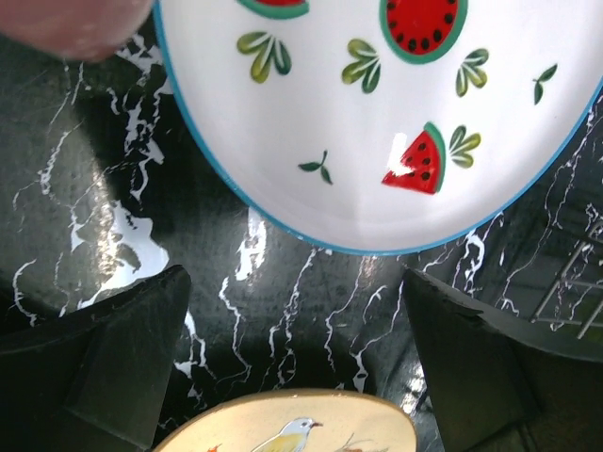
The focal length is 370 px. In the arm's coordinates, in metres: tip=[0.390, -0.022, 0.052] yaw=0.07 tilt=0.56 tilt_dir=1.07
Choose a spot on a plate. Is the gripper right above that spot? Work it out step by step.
Plate: at (378, 126)
Going straight down, the gripper lands at: (273, 237)
Gap right in the picture: about 0.048 m
Gap up in the picture: about 0.054 m
Picture right, in the arm's axes = (cos(yaw), sin(yaw)) = (cos(0.07), sin(0.07)) = (0.998, 0.070)
Picture up, in the arm's axes = (-sin(yaw), cos(yaw)) = (-0.070, 0.998)
Move = gap right * picture right + gap up * picture up = 0.048 * (0.998, 0.070) + 0.054 * (-0.070, 0.998) = (0.044, 0.057) m
Goal = tip + move = (0.390, -0.022) + (0.044, 0.057) = (0.434, 0.035) m
Length of the move = sqrt(0.044^2 + 0.057^2) = 0.072 m
Lined up (within 0.02 m)? 0.072 >= 0.02, so no
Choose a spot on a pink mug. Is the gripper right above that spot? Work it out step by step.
Pink mug: at (68, 28)
Going straight down, the gripper lands at: (273, 237)
Gap right in the picture: about -0.052 m
Gap up in the picture: about 0.082 m
Picture right, in the arm's axes = (cos(yaw), sin(yaw)) = (cos(0.07), sin(0.07)) = (0.998, 0.070)
Picture up, in the arm's axes = (-sin(yaw), cos(yaw)) = (-0.070, 0.998)
Move = gap right * picture right + gap up * picture up = -0.052 * (0.998, 0.070) + 0.082 * (-0.070, 0.998) = (-0.058, 0.078) m
Goal = tip + move = (0.390, -0.022) + (-0.058, 0.078) = (0.332, 0.056) m
Length of the move = sqrt((-0.058)^2 + 0.078^2) = 0.097 m
Lined up (within 0.02 m)? 0.097 >= 0.02, so no
